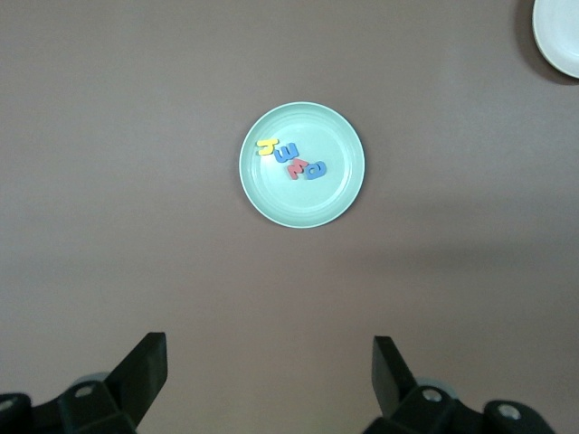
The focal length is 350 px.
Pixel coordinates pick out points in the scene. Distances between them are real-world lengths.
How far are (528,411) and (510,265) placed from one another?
0.582 metres

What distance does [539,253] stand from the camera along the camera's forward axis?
0.586m

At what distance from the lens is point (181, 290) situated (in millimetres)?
626

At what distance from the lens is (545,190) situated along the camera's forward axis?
0.570 metres

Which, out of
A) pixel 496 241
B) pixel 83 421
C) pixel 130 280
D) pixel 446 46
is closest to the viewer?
pixel 83 421

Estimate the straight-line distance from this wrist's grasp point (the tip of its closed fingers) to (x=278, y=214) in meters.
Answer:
0.424

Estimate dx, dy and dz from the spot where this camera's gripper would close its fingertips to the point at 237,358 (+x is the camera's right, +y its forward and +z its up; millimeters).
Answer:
(-90, 476, -190)

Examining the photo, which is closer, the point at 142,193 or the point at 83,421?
the point at 83,421

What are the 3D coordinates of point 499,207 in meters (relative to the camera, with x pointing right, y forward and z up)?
(0.344, 0.577, 0.022)

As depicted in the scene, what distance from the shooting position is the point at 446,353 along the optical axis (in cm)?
61.9

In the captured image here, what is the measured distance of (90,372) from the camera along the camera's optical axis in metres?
0.659

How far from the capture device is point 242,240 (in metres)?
0.607

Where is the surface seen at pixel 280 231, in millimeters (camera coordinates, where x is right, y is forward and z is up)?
(-19, 601, -19)

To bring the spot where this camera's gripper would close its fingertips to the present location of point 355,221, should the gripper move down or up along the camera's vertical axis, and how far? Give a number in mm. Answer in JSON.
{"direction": "up", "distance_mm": 60}

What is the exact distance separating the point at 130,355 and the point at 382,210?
0.510 meters

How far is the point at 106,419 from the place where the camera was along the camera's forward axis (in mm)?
87

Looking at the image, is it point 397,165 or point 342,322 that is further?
point 342,322

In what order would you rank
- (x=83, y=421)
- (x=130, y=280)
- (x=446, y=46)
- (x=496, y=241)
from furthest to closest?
1. (x=130, y=280)
2. (x=496, y=241)
3. (x=446, y=46)
4. (x=83, y=421)

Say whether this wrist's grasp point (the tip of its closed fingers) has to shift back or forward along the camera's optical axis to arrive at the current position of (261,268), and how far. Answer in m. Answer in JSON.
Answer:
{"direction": "forward", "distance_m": 0.448}

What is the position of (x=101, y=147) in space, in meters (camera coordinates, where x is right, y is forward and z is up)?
(-0.326, 0.595, 0.125)

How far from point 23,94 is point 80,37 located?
13.9cm

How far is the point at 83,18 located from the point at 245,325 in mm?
582

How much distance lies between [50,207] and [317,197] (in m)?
0.473

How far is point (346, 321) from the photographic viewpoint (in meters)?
0.619

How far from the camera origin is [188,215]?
605 mm

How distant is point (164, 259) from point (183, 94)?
0.283 m

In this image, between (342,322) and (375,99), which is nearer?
(375,99)
